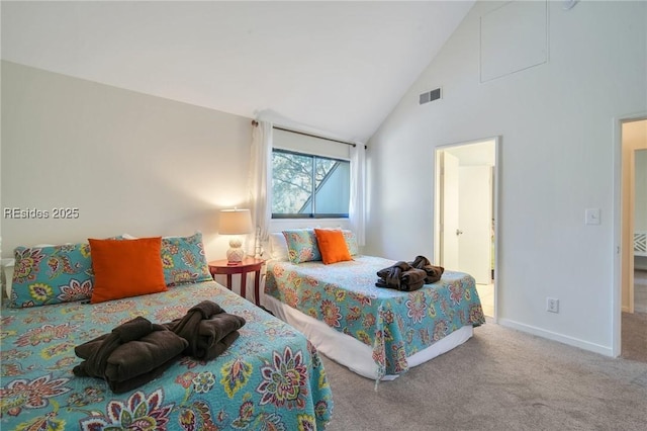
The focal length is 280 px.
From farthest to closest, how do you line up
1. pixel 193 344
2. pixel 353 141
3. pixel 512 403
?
pixel 353 141, pixel 512 403, pixel 193 344

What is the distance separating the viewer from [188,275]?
224cm

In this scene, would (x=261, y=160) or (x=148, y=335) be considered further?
(x=261, y=160)

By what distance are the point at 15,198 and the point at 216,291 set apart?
1.68 meters

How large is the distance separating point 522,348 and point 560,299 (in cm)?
62

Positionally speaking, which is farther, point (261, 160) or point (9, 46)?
point (261, 160)

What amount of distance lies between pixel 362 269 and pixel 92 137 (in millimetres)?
2698

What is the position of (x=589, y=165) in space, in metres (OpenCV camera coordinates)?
(2.32, -0.44, 2.43)

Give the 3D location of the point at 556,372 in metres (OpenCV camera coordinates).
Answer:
(1.71, 1.15, 2.04)

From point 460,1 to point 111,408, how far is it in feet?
14.0

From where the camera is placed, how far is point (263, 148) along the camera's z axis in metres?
3.32

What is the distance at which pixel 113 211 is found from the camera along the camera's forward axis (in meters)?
2.51

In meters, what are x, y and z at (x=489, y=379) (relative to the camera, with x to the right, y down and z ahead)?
(1.16, 1.15, 1.95)

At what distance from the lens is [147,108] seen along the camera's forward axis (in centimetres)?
265

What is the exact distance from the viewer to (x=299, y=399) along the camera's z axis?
4.04 feet

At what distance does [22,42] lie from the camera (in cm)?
201

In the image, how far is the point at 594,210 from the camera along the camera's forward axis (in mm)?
2400

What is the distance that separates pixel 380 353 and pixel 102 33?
3101mm

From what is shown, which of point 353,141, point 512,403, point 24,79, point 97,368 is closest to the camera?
point 97,368

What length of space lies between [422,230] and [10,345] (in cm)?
365

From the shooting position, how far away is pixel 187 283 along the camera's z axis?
2229 millimetres

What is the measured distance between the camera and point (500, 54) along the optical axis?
296cm

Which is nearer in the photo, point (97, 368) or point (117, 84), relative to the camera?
point (97, 368)
